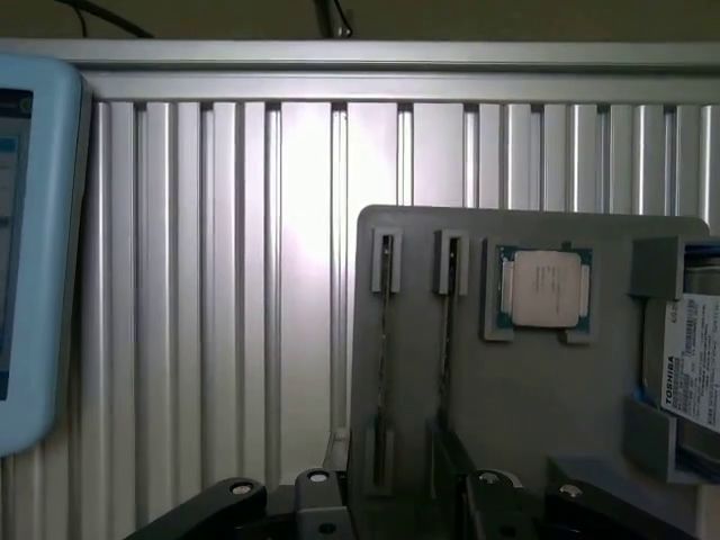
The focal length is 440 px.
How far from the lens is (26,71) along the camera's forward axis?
23.1cm

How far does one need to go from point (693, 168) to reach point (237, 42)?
11.28 inches

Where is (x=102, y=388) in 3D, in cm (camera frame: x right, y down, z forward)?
(-15.6, 6.9, 26.7)

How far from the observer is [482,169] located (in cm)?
26.7

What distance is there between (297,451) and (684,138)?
30.3 cm

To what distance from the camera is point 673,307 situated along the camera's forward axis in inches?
9.02

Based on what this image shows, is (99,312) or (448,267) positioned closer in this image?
(448,267)

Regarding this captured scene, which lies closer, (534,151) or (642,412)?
(642,412)

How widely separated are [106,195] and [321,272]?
0.14 meters

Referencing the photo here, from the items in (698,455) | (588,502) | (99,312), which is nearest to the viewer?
(588,502)

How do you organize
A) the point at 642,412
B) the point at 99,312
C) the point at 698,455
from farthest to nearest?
the point at 99,312
the point at 642,412
the point at 698,455

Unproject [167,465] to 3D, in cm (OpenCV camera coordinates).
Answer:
(-11.7, 11.6, 26.8)

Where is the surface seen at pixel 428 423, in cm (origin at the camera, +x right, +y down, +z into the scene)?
(4.0, 8.6, 25.7)

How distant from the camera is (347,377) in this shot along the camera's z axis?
268 millimetres

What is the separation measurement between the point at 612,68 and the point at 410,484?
0.28 metres

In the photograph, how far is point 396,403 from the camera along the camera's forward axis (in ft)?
0.85

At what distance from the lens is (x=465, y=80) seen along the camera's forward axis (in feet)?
0.88

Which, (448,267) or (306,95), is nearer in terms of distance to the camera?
(448,267)

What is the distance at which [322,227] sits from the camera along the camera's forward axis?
268mm

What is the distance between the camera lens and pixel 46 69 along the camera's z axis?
0.23m

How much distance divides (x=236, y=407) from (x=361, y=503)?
93 millimetres

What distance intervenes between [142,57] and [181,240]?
0.368 feet

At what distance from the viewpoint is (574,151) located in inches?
10.50
